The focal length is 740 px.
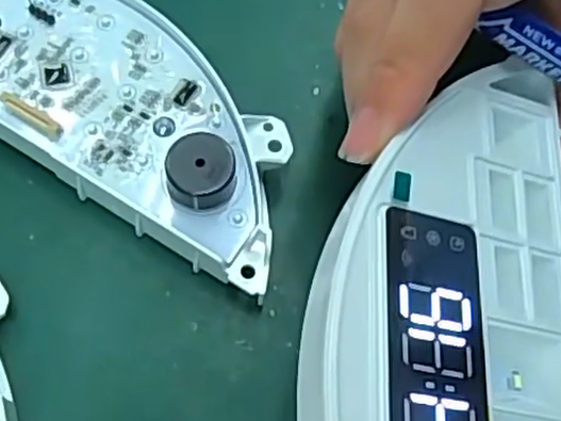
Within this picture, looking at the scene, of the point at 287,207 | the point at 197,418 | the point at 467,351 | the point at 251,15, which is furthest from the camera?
the point at 251,15

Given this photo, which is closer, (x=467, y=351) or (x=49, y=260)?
(x=467, y=351)

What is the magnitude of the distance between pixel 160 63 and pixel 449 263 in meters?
0.125

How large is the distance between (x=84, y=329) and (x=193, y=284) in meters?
0.037

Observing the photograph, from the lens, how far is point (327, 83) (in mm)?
268

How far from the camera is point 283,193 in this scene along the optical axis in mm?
248

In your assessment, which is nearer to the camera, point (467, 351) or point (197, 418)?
point (467, 351)

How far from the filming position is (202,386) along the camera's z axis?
0.216 meters

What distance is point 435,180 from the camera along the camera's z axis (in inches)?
6.77

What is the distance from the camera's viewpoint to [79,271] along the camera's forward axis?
8.90 inches

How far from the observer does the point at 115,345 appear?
0.218 m

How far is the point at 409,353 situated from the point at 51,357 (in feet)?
0.376

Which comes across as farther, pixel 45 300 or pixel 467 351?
pixel 45 300

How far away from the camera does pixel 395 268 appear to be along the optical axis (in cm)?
15.6

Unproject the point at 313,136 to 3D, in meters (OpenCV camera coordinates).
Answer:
(0.011, -0.025, 0.257)

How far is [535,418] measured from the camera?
0.558 ft

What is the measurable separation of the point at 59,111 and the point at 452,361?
0.147 meters

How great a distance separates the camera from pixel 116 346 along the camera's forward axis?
0.715ft

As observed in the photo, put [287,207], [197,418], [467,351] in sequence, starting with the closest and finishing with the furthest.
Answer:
1. [467,351]
2. [197,418]
3. [287,207]

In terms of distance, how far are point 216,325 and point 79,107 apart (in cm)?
8.3

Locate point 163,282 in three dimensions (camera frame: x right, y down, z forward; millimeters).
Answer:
(-37, 23, 229)

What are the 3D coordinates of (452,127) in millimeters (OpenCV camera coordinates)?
(40, -19, 182)
